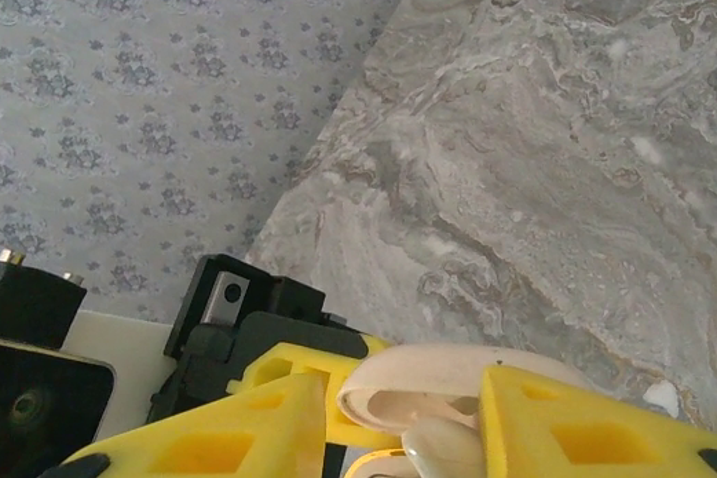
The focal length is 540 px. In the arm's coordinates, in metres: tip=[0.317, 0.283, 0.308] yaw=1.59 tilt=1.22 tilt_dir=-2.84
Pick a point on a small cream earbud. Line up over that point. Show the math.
Small cream earbud: at (445, 452)
Going straight down, the gripper lands at: (429, 405)
Gap right in the image ≈ -0.001 m
Gap up in the image ≈ -0.007 m
Image right, in the arm's axes = (cos(yaw), sin(yaw)) = (cos(1.59), sin(1.59)) = (-0.019, 1.000)
Image up, in the arm's axes = (-sin(yaw), cos(yaw)) = (-1.000, -0.019)
Move = gap right × image right + gap up × image up = -0.001 × (-0.019, 1.000) + (-0.007) × (-1.000, -0.019) = (0.007, -0.001) m
New position = tip + move = (0.317, 0.283) + (0.007, -0.001) = (0.324, 0.282) m
Length of the move = √(0.007² + (-0.001)²) = 0.007 m
Lined up to begin with (within 0.02 m)? 0.007 < 0.02, so yes
